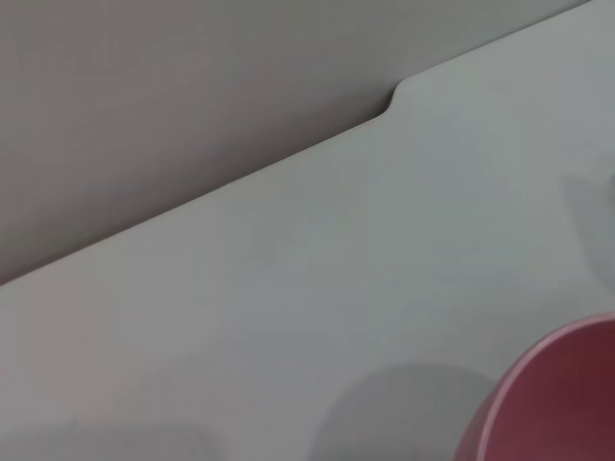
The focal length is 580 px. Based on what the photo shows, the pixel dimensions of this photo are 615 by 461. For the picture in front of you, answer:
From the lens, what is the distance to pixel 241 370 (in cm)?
29.4

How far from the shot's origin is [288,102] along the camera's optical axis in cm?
40.2

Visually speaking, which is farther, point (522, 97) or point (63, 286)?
point (522, 97)

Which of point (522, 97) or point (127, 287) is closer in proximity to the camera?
point (127, 287)

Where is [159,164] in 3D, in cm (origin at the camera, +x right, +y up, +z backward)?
(-8.6, 4.2, -35.6)

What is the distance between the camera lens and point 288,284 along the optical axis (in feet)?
1.095

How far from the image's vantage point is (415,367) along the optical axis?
31.2 cm

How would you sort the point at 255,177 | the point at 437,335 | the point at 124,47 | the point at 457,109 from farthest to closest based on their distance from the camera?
the point at 457,109 > the point at 255,177 > the point at 437,335 > the point at 124,47

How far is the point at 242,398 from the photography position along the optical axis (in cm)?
28.5

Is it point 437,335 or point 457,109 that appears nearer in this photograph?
point 437,335

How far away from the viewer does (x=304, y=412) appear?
285 mm

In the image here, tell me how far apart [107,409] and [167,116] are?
0.161 meters

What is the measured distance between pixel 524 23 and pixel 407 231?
12.80 inches

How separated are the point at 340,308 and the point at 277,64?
0.158m

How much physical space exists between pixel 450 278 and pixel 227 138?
167 mm

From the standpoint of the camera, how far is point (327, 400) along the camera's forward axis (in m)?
0.292

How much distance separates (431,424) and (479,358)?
5.2cm

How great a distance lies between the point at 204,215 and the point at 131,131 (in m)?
0.066

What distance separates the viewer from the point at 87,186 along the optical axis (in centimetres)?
32.9

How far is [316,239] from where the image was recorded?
0.359m

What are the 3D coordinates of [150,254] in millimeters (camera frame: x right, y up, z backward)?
(-85, -12, -331)

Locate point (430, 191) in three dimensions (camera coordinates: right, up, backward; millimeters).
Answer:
(89, 29, -406)

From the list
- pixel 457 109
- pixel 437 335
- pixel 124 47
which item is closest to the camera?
pixel 124 47
